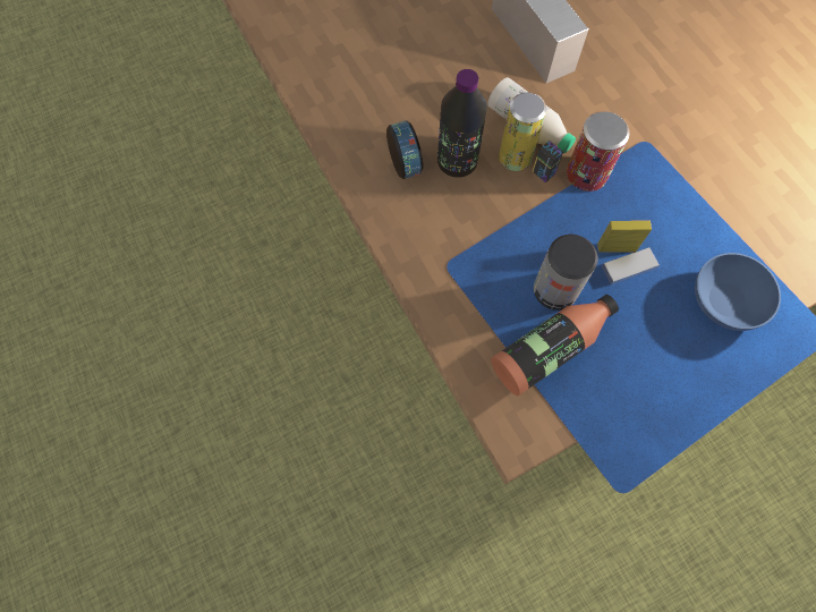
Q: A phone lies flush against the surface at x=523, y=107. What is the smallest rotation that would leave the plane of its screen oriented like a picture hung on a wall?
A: 90 deg
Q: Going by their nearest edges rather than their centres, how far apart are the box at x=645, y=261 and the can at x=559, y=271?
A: 49 millimetres
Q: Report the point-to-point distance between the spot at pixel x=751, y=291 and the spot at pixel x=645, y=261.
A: 161 millimetres
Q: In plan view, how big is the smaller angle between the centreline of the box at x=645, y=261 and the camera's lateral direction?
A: 20 deg
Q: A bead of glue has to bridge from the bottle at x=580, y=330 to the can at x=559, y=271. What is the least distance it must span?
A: 6 millimetres
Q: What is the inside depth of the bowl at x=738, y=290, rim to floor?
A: 37 millimetres
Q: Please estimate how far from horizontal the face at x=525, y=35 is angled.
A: 90 deg
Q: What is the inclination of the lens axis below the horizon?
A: 69 deg
